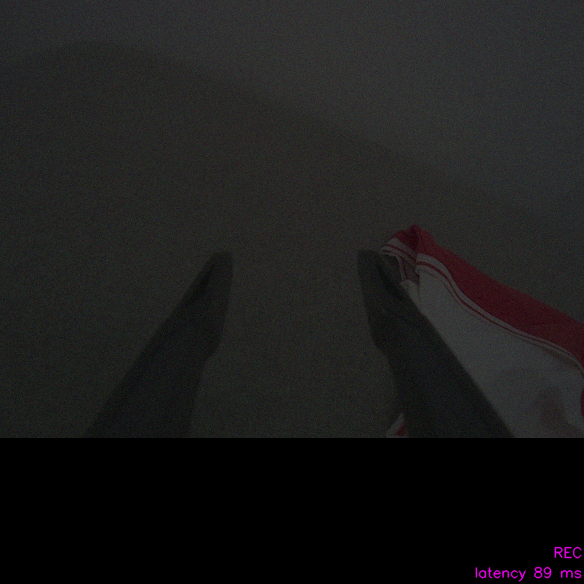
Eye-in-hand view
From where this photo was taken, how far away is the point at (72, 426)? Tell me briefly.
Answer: Maybe 5.8in.
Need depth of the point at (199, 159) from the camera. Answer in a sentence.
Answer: I'd estimate 10.9in.
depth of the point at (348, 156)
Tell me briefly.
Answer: Estimated at 13.7in.
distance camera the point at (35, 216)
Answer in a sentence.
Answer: Its depth is about 7.9in.
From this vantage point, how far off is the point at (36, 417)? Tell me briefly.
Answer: Maybe 5.7in.
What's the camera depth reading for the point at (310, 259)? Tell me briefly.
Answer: Depth: 9.5in.
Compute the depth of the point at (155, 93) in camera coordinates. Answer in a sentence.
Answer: Its depth is about 12.9in.
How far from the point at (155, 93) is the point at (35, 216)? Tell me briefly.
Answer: Close to 7.2in.
